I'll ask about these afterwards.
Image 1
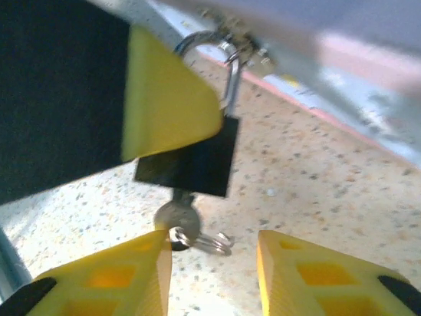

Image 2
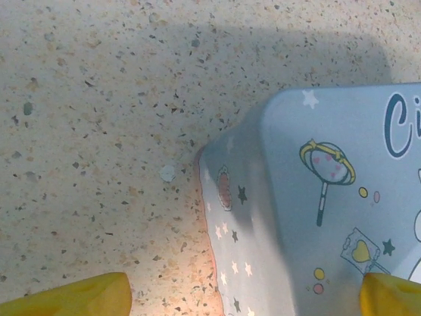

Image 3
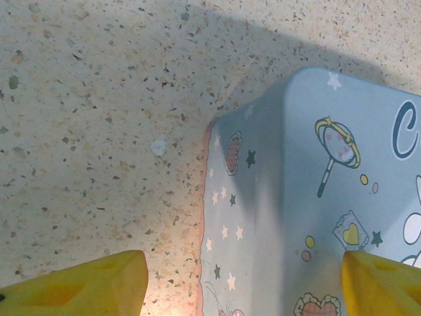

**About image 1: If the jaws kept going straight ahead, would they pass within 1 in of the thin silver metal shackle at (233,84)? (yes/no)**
No

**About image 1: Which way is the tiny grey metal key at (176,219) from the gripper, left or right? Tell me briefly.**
The tiny grey metal key at (176,219) lies to the gripper's left.

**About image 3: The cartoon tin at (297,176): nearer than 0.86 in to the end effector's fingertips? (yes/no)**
No

